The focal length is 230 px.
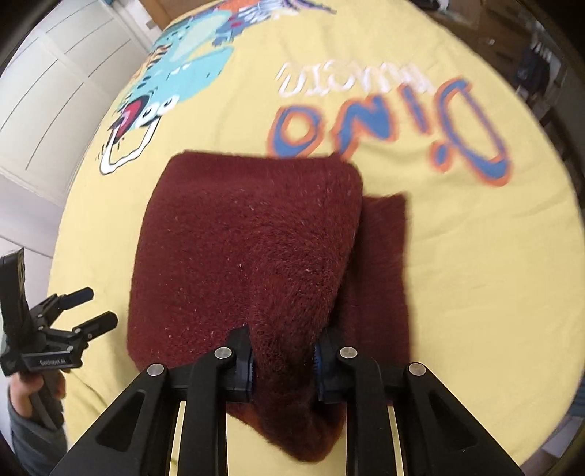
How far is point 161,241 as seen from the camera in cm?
18.2

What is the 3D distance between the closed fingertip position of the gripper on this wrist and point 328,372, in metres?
0.058

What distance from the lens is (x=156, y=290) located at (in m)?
0.171

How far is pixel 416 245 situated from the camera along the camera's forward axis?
192mm

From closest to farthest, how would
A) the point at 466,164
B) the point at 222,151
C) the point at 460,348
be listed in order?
the point at 460,348
the point at 466,164
the point at 222,151

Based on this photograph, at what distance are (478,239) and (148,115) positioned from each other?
26.99 inches

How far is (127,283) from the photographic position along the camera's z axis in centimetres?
28.2

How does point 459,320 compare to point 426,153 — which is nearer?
point 459,320

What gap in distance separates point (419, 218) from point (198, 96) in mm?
465

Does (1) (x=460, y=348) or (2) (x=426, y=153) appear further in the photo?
(2) (x=426, y=153)

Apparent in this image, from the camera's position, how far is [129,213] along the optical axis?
1.047 ft

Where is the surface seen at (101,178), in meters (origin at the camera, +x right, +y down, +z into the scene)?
(-0.481, -0.185, 0.407)

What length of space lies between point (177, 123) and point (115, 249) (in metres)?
0.263

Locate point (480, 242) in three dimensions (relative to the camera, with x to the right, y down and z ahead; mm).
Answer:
(200, -9, 171)

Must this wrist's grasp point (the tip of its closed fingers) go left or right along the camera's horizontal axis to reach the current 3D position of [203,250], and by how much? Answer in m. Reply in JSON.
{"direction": "left", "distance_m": 0.067}

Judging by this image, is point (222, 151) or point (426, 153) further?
point (222, 151)

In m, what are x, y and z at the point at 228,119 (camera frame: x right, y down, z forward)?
(-0.095, -0.208, 0.305)

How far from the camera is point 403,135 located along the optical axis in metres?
0.220

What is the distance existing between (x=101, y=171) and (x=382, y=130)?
648 mm

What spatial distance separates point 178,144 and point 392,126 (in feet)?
1.095

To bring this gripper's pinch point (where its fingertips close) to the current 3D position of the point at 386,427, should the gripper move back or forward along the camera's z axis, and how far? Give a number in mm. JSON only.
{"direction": "back", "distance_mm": 87}

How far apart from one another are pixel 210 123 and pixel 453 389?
0.486 meters

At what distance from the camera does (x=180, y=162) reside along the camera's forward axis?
8.63 inches

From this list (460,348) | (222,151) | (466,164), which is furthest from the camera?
(222,151)

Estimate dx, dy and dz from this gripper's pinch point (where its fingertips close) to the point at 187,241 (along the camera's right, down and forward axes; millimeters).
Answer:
(-85, -45, 44)

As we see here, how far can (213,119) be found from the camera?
0.317 metres

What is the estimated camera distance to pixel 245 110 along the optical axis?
303 millimetres
